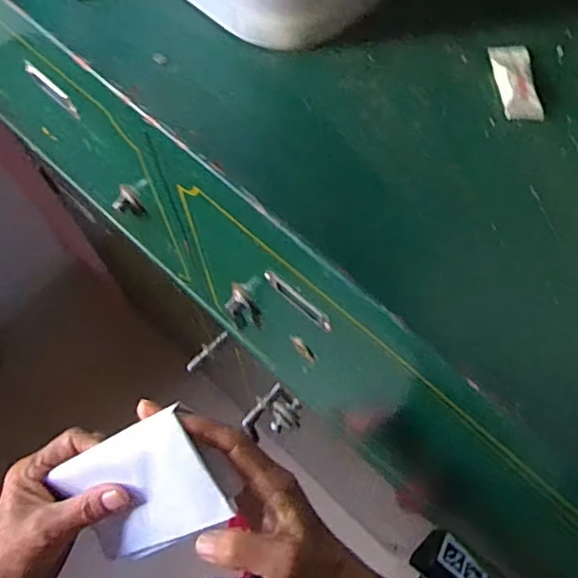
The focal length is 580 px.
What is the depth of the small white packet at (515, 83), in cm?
35.2
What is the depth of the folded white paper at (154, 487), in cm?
36.2
